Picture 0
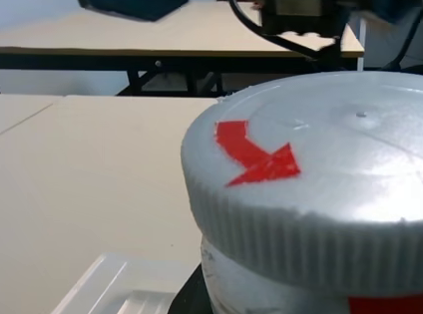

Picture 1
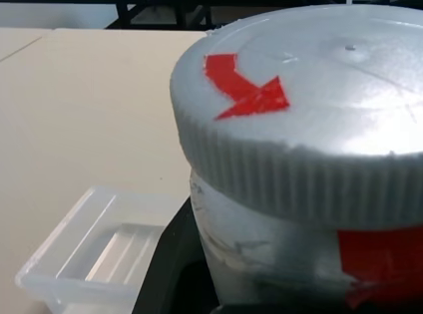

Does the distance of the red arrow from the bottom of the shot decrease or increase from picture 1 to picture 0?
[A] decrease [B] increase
[A]
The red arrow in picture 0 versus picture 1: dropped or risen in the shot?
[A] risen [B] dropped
[B]
